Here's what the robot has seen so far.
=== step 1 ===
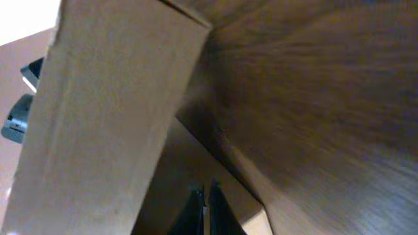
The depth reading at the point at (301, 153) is 2.5 inches.
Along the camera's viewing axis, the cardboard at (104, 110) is 2.5 inches out.
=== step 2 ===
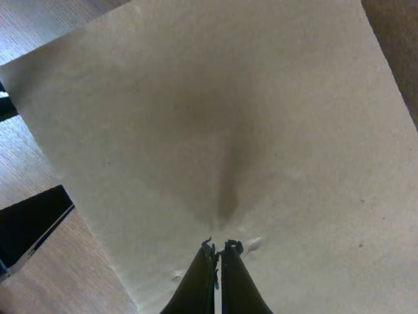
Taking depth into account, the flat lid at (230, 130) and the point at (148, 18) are 2.0 inches apart.
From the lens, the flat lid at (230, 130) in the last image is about 4.3 inches away.
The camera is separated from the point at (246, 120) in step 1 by 3.4 inches.
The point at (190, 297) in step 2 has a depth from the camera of 2.4 inches.
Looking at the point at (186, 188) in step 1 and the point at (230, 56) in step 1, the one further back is the point at (186, 188) in step 1.
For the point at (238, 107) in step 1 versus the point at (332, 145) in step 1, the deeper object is the point at (238, 107) in step 1.
